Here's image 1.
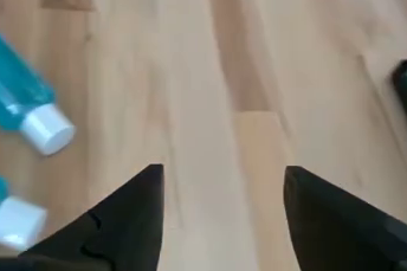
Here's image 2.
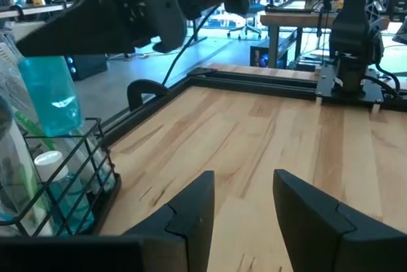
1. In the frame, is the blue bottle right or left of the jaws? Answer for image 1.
left
